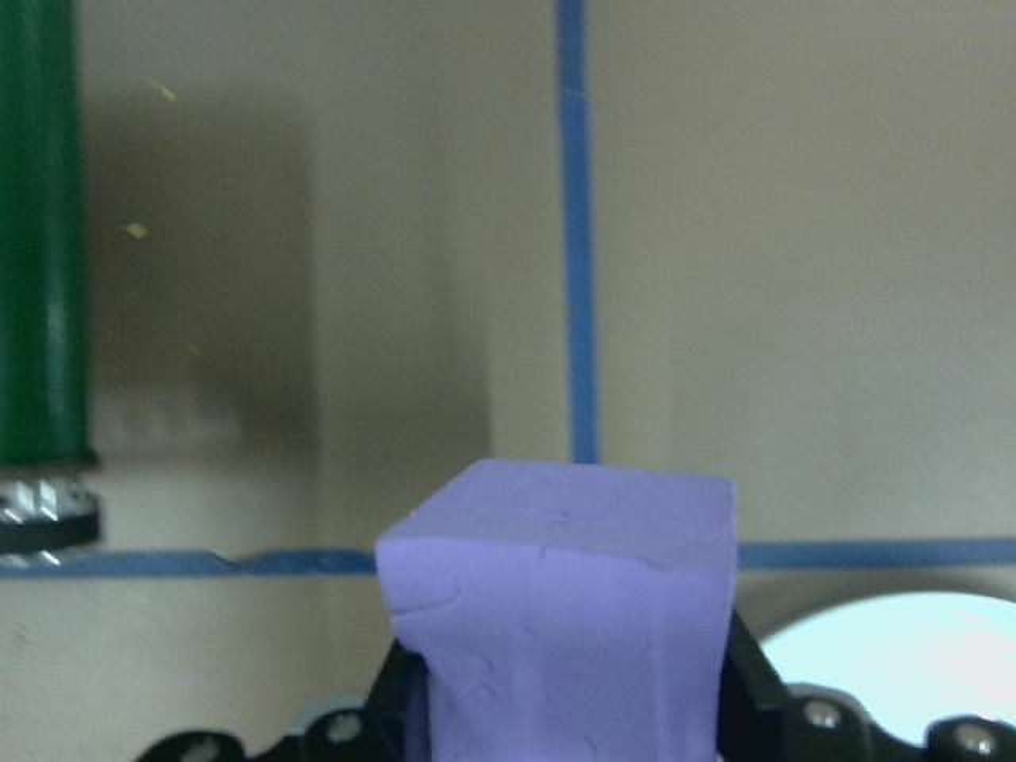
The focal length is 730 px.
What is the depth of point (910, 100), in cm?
24.7
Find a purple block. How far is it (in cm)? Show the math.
Position in the image: (562, 594)
Edge pixels: (391, 611), (731, 611)
Size in pixels = 731 - 391 = 340 px
Physical size: about 6.2 cm
Distance = focal length * physical size / size in pixels = 730 * 6.2 / 340 = 13.3 cm
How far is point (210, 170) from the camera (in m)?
0.258
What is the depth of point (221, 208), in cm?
25.9
